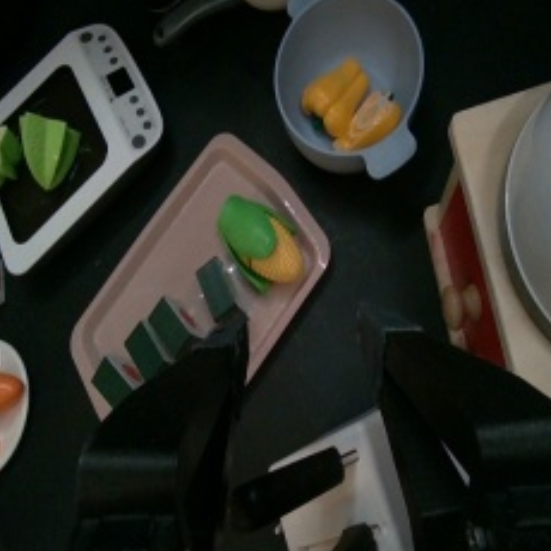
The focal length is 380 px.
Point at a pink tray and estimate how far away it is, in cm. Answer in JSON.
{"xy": [180, 235], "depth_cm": 35.3}
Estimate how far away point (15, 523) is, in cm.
32.4
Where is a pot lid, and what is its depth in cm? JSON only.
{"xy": [547, 188], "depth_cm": 16.7}
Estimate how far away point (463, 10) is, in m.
0.35
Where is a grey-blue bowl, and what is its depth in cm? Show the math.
Location: (329, 25)
Edge pixels: (277, 67), (419, 90)
Apparent size = sqrt((419 - 277)^2 + (90 - 67)^2) = 144 px
Actual size: about 11.6 cm
Depth = focal length * actual size / apparent size = 380 * 11.6 / 144 = 30.6 cm
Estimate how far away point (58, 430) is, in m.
0.34
